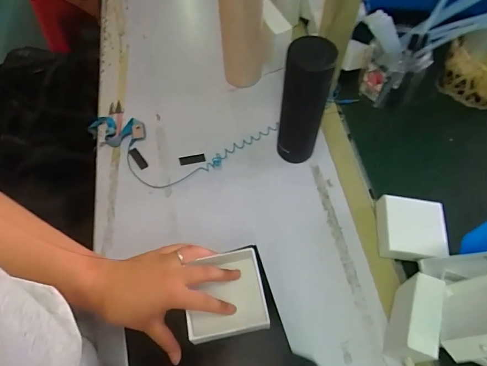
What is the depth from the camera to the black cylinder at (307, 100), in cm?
53.0
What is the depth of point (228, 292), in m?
0.406
